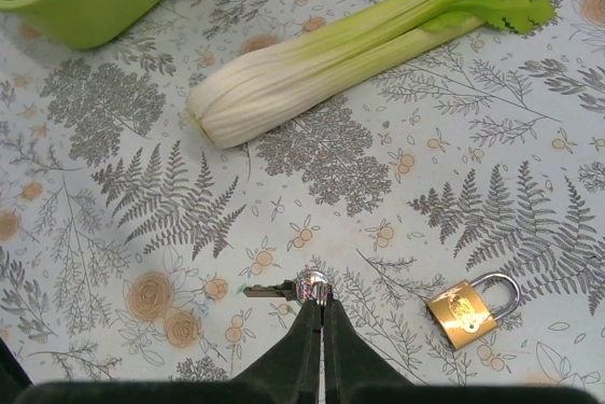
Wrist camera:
Pushing the brass padlock from its right side in the image, would it travel toward the edge or the middle of the photo?
the middle

Trimming one side off the image so that the brass padlock is cut out, which side goes, the right or left?
right

